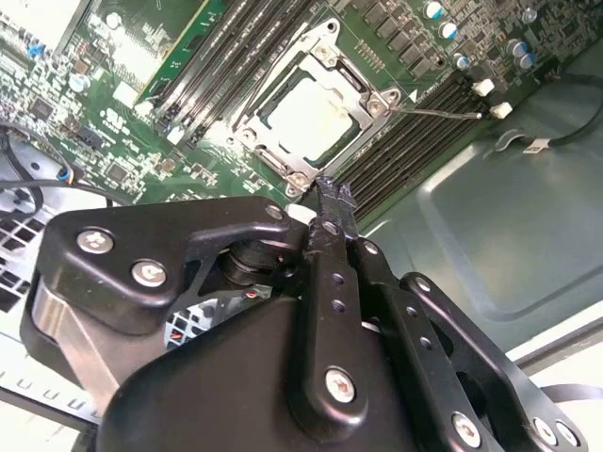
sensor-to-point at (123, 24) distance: 21.2 centimetres
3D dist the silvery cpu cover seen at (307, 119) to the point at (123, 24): 11.8 centimetres
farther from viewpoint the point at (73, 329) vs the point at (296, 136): the point at (296, 136)
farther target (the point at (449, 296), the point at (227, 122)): the point at (227, 122)
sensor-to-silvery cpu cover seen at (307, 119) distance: 23.4 centimetres
